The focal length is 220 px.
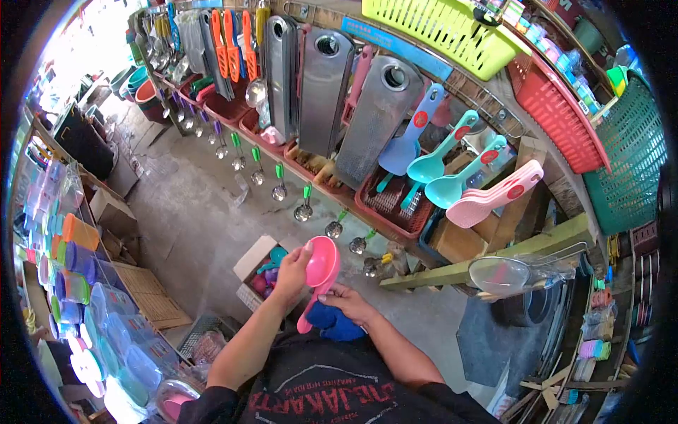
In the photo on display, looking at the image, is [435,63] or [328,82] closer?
[435,63]

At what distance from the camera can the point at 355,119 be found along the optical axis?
35.5 cm

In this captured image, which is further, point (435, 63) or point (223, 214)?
point (223, 214)

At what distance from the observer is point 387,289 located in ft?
4.319

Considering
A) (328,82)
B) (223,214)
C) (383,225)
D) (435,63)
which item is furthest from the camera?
(223,214)

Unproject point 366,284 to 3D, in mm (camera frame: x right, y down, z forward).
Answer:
(167, 441, 1328)

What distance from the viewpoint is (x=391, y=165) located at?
1.378 feet

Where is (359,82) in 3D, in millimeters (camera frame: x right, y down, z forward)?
(30, -213, 304)

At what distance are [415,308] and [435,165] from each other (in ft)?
4.201

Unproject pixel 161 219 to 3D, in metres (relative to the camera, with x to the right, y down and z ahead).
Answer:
(-1.282, 0.032, 1.165)

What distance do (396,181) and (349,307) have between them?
0.510 metres

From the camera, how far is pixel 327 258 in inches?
16.29

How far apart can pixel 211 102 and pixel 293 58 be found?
66.2 centimetres

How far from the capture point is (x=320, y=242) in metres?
0.416

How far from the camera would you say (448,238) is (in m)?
0.638

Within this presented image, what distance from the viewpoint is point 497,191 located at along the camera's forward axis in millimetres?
266

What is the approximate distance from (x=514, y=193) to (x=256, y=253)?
114.1cm

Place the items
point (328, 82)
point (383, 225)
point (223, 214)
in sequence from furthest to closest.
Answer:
1. point (223, 214)
2. point (383, 225)
3. point (328, 82)

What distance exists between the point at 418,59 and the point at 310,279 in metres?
0.413

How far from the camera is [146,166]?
1.215 metres

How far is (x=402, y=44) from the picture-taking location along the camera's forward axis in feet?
0.719

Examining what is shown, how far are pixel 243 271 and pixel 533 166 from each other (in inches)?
48.64
